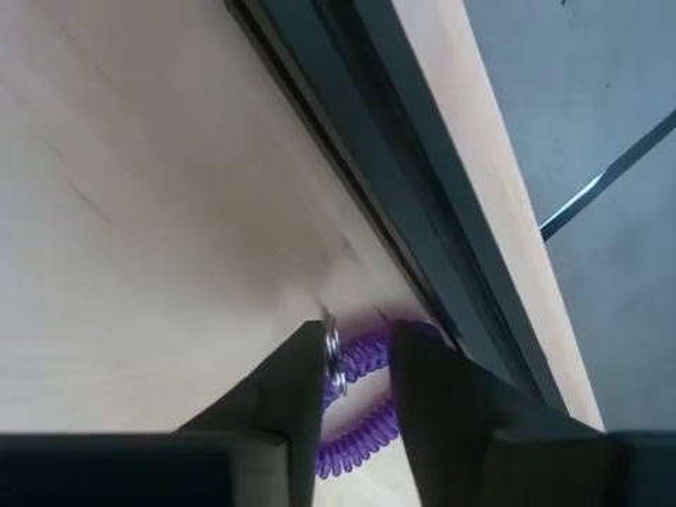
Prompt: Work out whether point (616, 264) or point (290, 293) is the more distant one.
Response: Point (616, 264)

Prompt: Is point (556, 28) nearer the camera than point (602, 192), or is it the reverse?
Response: Point (556, 28)

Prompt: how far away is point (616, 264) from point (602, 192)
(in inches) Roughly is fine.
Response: 14 inches

